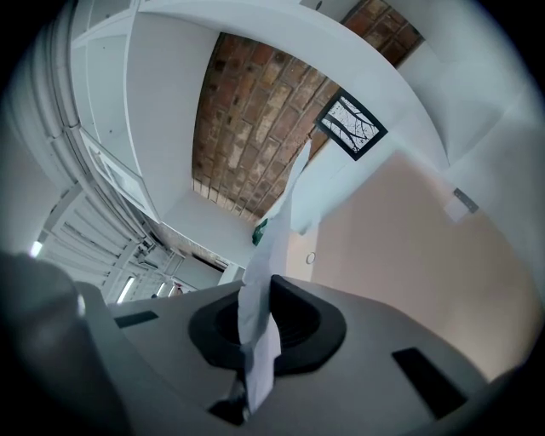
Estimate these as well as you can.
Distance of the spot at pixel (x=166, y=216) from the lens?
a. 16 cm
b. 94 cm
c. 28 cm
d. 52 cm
d
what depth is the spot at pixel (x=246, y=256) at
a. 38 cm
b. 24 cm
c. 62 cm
c
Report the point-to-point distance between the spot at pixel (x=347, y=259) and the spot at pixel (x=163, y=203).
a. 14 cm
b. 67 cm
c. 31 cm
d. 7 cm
b
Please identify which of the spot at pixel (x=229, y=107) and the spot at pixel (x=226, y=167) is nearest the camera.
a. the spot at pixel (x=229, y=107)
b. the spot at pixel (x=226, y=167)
a
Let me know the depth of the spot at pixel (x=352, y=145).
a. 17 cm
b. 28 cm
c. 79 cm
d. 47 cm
b
